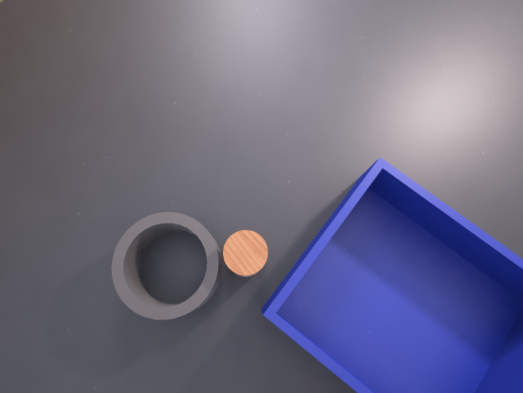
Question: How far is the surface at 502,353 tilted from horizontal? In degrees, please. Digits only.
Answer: 89

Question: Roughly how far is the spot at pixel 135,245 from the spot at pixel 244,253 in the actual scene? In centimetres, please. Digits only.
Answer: 11.0

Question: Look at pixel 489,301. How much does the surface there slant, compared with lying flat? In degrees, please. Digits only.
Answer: 0

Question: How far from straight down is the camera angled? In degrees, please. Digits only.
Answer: 14

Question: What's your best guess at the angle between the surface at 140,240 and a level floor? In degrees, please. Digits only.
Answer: 90

